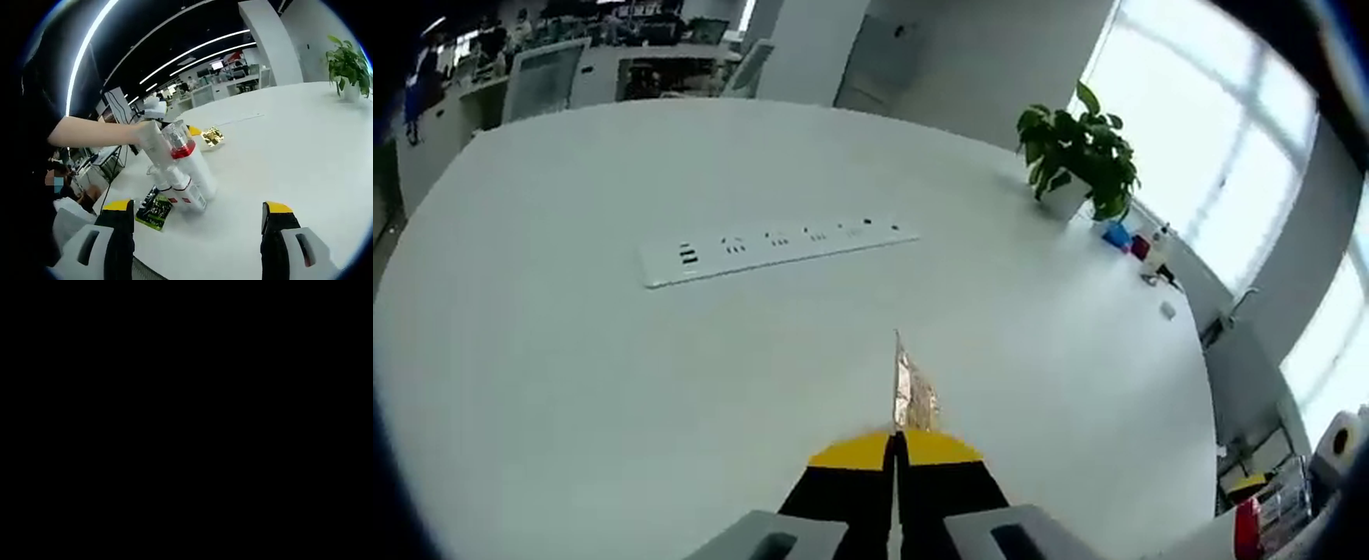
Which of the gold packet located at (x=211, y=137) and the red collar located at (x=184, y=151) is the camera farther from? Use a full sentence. Between the gold packet located at (x=211, y=137) and the red collar located at (x=184, y=151), the more distant from the lens is the gold packet.
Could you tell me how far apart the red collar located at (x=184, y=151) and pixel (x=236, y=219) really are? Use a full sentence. As the crow flies, the red collar located at (x=184, y=151) to pixel (x=236, y=219) is 5.9 in.
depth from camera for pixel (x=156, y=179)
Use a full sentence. The camera is separated from pixel (x=156, y=179) by 7.6 in.
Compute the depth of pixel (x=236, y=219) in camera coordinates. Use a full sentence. In camera coordinates, pixel (x=236, y=219) has a depth of 7.0 in.
